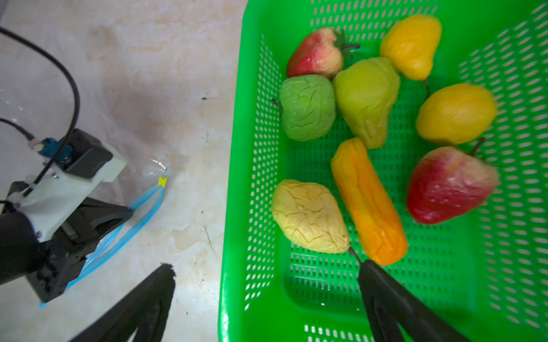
what is distance of the strawberry @ (450, 183) to the camera
[m]
Around 0.170 metres
Please report the distance between the lens and the spot at (386, 301). [m]
Around 0.075 metres
The spot at (360, 67) is how far from the camera in m?
Around 0.191 metres
If I'm looking through this camera, how far away is the spot at (352, 166) in m?
Around 0.197 metres
How far from the spot at (453, 133) is the spot at (463, 127) in m?
Around 0.008 metres
What's the range from the camera to the spot at (345, 103) in m?
Around 0.199 metres
Give me the direct distance from the strawberry @ (450, 183) to the spot at (352, 166). [m]
Around 0.081 metres
